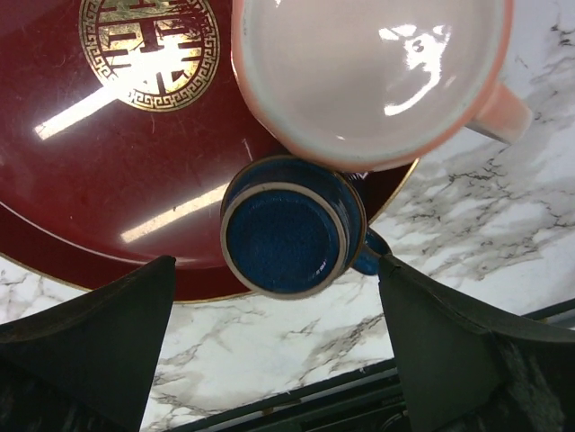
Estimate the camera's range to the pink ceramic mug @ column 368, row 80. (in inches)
roughly 4.0 in
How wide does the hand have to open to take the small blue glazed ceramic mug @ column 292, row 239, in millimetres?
roughly 61 mm
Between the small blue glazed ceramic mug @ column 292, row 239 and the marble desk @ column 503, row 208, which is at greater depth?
the marble desk
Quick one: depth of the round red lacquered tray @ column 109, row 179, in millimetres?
roughly 211 mm
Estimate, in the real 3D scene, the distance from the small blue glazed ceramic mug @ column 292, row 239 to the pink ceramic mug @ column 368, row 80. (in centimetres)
roughly 6.3 cm
